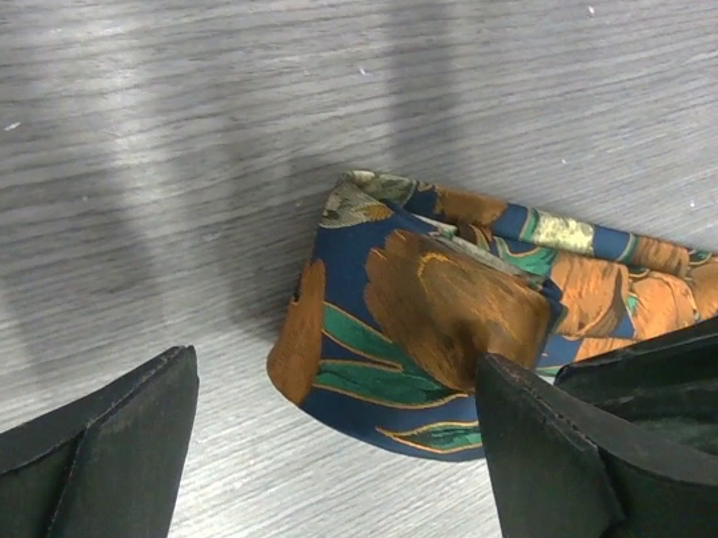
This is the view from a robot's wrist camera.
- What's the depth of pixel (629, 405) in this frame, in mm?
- 133 mm.
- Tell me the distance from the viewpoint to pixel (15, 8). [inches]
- 4.8 in.
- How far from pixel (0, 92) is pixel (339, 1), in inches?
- 3.4 in.
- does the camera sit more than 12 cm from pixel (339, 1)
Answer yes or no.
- Yes.
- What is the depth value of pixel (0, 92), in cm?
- 12.5 cm.
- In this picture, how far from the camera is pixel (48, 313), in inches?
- 5.6 in.
